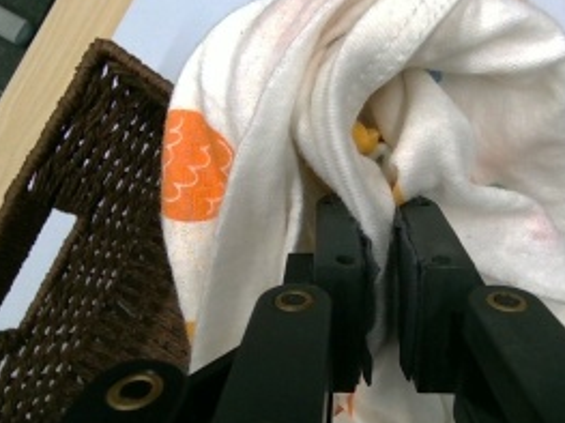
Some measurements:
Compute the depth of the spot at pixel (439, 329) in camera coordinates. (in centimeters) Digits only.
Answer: 7.9
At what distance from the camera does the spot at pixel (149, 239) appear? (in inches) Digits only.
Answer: 14.0
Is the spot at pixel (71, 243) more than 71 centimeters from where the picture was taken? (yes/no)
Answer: no
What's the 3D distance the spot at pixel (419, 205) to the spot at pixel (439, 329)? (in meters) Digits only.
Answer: 0.035
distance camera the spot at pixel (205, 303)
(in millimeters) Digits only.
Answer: 120
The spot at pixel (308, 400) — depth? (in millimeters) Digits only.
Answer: 55
